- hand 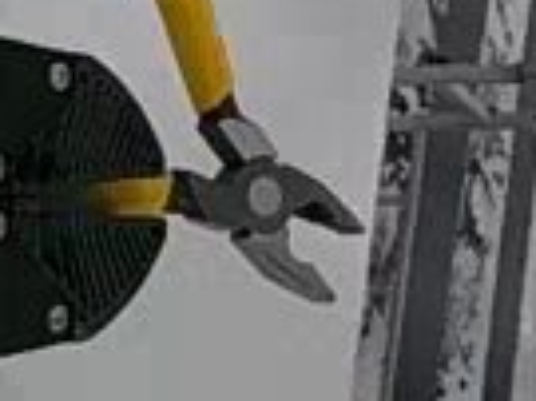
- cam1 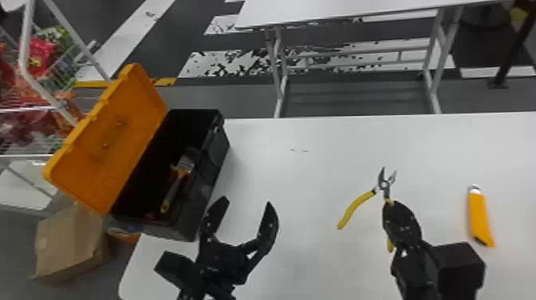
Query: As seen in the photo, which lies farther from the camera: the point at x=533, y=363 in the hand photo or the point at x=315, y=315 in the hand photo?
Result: the point at x=533, y=363 in the hand photo
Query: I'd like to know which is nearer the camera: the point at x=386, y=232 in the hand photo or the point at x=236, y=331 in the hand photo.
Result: the point at x=236, y=331 in the hand photo
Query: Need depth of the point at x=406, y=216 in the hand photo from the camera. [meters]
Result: 2.3 m
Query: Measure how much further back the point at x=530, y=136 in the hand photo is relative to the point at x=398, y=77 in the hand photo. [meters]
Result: 1.7 m
